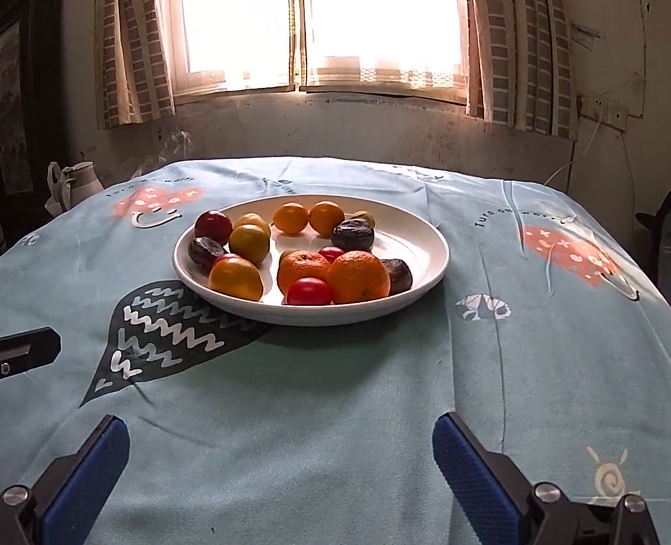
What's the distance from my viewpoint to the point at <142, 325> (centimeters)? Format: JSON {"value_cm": 25.8}
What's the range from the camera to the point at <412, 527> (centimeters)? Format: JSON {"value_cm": 12.5}
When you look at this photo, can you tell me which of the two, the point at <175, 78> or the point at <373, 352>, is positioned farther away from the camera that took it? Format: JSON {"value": "point at <175, 78>"}
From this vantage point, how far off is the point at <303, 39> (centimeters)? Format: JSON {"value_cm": 97.3}
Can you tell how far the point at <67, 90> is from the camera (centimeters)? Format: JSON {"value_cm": 115.9}
